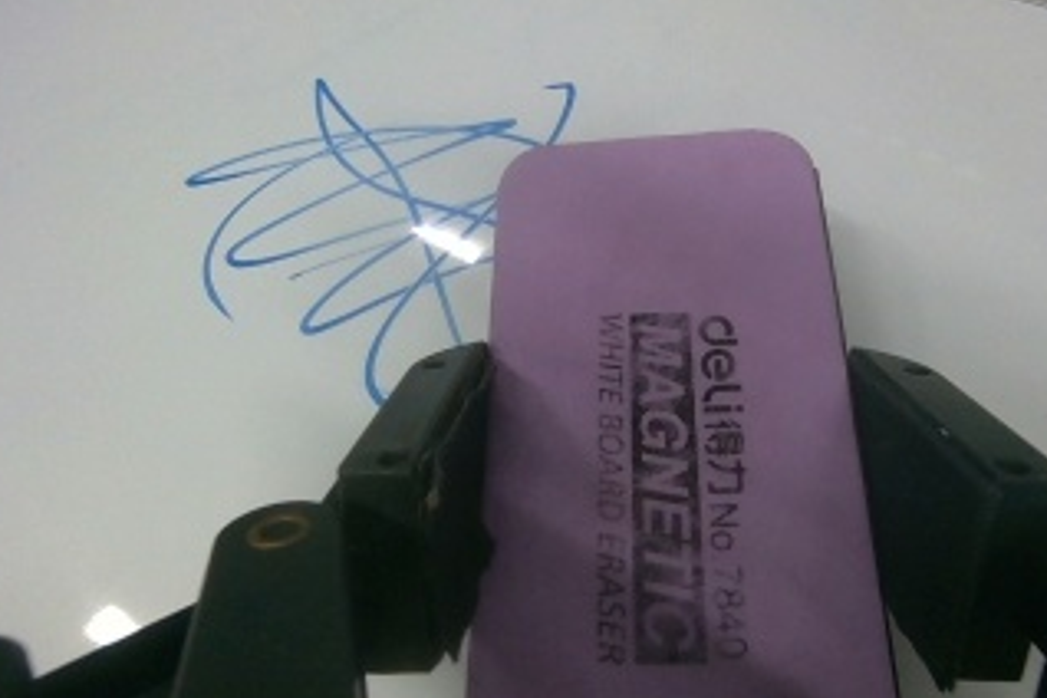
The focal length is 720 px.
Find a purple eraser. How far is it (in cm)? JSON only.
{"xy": [679, 633], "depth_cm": 7.9}
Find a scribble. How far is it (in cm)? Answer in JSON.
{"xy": [383, 162], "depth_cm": 15.5}
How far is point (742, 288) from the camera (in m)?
0.092
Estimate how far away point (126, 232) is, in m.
0.155
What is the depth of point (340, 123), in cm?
16.1
